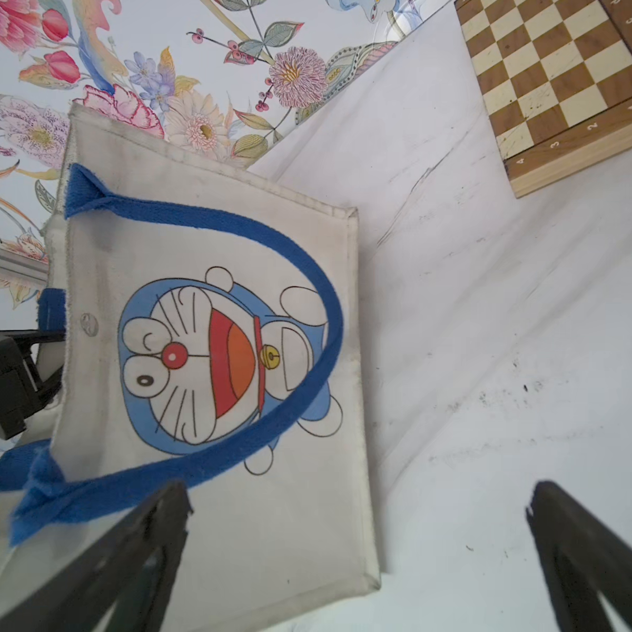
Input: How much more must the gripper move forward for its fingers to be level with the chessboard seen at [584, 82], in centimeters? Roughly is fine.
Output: 26
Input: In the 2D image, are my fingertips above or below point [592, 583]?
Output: above
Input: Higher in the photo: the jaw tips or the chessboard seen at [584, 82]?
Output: the chessboard seen at [584, 82]
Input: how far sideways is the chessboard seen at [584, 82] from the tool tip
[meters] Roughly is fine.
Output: right: 0.18
